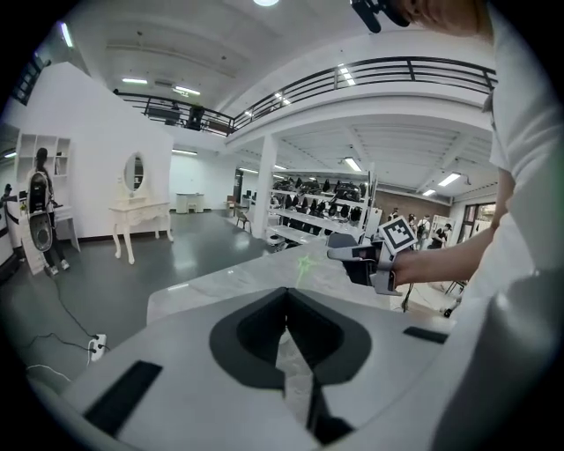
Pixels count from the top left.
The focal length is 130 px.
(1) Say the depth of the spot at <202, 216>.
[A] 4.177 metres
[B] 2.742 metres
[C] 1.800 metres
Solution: [A] 4.177 metres
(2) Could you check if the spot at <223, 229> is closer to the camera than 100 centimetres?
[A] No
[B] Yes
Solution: [A] No
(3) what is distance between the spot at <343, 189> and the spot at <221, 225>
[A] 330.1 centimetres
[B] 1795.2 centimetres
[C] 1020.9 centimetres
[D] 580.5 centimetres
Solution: [A] 330.1 centimetres
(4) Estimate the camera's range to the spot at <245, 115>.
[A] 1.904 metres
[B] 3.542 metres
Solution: [B] 3.542 metres
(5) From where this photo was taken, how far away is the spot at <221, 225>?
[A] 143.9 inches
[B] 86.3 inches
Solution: [A] 143.9 inches
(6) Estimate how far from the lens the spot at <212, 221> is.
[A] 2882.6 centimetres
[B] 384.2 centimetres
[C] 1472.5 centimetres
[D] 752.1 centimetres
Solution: [B] 384.2 centimetres
